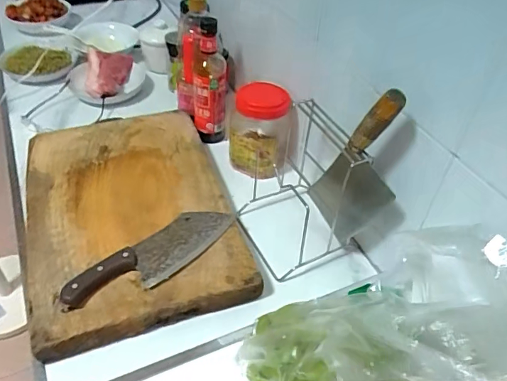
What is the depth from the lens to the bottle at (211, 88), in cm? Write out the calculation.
Edge pixels: (210, 16), (209, 143)
Real size across the view ≈ 24.1 cm
Size in pixels = √((210 - 209)² + (143 - 16)²) = 127 px
Focal length ≈ 440 px
Depth = focal length × real size / size in pixels = 440 × 24.1 / 127 = 83.5 cm
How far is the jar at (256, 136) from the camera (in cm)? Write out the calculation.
Edge pixels: (267, 82), (251, 177)
Real size across the view ≈ 18.0 cm
Size in pixels = √((267 - 251)² + (177 - 82)²) = 96 px
Depth = focal length × real size / size in pixels = 440 × 18.0 / 96 = 82.5 cm
